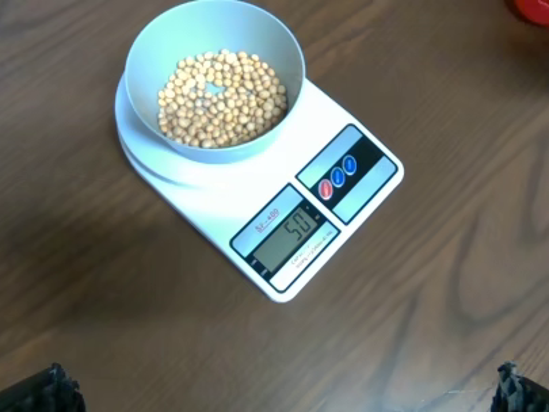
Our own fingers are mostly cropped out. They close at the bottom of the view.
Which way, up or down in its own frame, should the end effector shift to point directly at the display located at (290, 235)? Move the gripper down.
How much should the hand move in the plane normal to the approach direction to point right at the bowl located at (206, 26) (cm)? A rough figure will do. Move the gripper 6 centimeters left and 7 centimeters up.
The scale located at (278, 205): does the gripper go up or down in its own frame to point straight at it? Move down.
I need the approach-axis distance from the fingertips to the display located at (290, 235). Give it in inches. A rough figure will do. The display located at (290, 235): 9 inches.
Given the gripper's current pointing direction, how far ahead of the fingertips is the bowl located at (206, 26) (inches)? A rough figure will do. Estimated 12 inches.
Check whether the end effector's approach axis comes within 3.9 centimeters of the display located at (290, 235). no
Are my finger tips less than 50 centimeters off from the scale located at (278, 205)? yes
